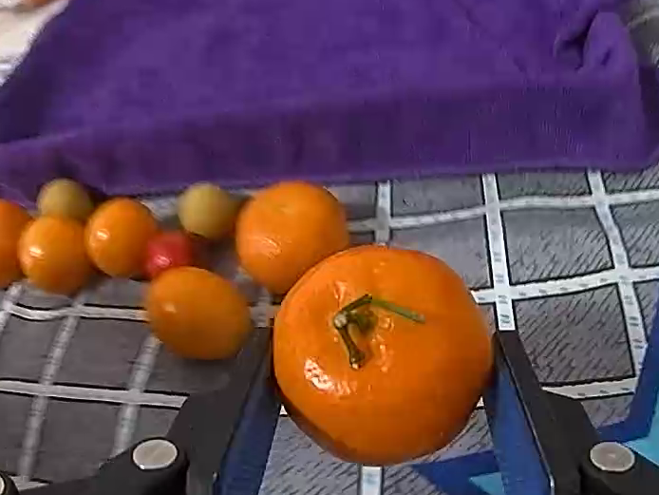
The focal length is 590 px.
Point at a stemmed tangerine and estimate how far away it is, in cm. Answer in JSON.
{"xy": [383, 354], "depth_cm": 9.5}
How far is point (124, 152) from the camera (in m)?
0.24
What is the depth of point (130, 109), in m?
0.30
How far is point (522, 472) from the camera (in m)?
0.08
